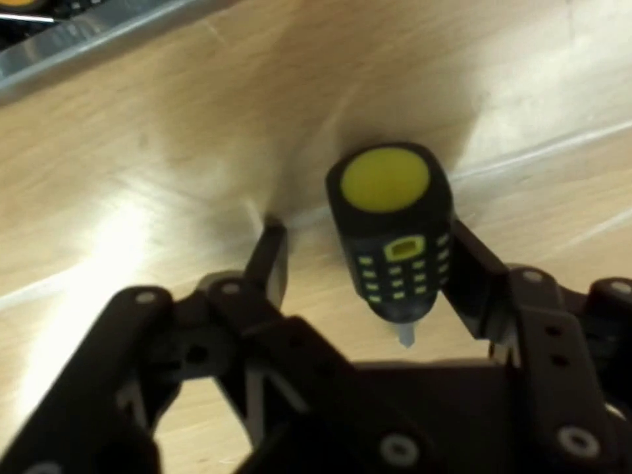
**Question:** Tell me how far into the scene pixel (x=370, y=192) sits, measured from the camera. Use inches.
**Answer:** It's 5.2 in away.

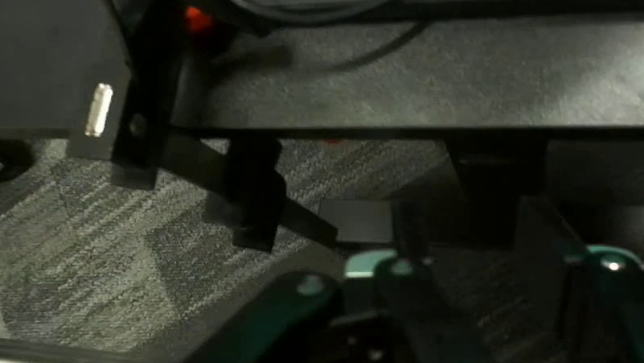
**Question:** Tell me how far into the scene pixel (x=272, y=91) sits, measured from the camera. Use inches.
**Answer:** It's 10.6 in away.

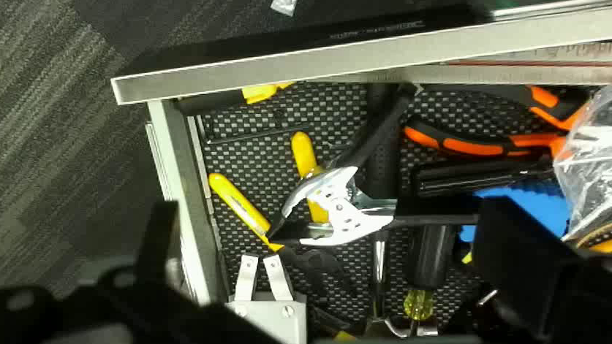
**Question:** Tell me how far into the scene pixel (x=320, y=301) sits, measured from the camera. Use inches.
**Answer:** It's 17.4 in away.

